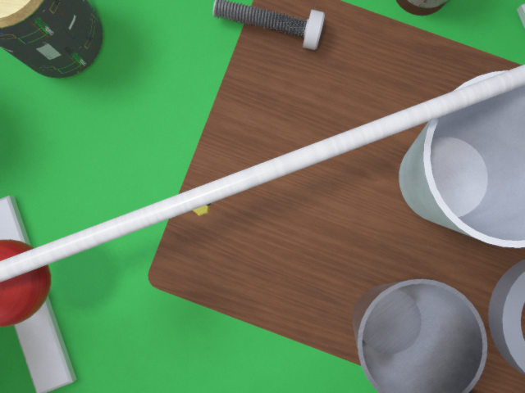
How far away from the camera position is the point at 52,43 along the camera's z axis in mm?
354

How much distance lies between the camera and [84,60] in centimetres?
40.1

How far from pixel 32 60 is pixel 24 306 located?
219 mm

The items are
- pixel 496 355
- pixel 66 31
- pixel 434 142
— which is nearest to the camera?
pixel 434 142

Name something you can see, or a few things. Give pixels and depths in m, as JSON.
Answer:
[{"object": "bolt", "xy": [272, 20], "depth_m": 0.399}]

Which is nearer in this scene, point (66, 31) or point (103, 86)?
point (66, 31)

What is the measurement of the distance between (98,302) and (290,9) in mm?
298

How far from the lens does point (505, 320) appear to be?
0.378m

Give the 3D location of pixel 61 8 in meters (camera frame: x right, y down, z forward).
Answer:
(-0.139, -0.130, 0.336)

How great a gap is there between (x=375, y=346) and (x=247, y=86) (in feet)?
0.792

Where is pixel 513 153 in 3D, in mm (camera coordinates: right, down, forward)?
(140, -24, 272)

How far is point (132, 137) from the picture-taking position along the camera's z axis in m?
0.414

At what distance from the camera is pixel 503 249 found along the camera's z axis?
406 millimetres

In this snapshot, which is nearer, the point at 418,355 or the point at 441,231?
the point at 418,355

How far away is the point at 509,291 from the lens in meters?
0.379

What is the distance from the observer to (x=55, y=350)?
38.9cm

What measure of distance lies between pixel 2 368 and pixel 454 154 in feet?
1.263

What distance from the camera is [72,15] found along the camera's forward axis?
35.3cm
